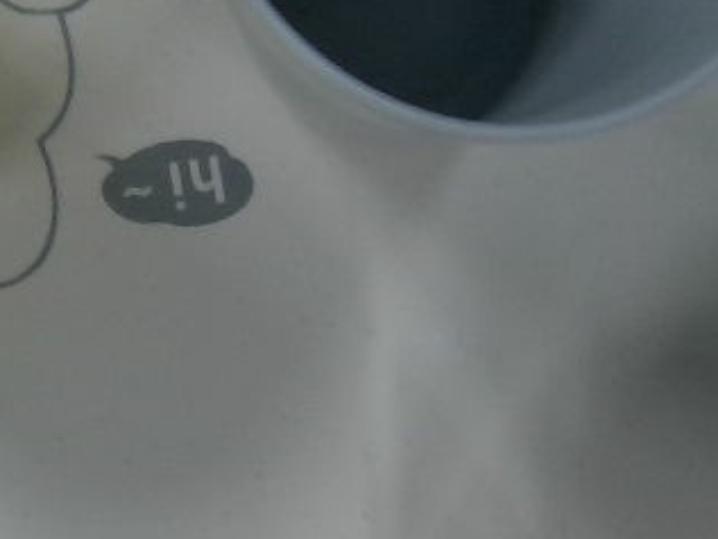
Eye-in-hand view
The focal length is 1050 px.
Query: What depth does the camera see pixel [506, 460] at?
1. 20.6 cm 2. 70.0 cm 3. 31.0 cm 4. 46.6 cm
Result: 1.
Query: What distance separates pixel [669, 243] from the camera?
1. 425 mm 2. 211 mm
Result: 2.
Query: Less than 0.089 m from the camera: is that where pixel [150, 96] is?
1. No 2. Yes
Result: 1.
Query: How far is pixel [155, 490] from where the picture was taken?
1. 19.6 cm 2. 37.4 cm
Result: 1.
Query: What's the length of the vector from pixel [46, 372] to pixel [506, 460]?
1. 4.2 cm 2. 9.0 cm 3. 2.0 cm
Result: 2.
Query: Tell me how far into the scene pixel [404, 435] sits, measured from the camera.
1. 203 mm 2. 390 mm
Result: 1.
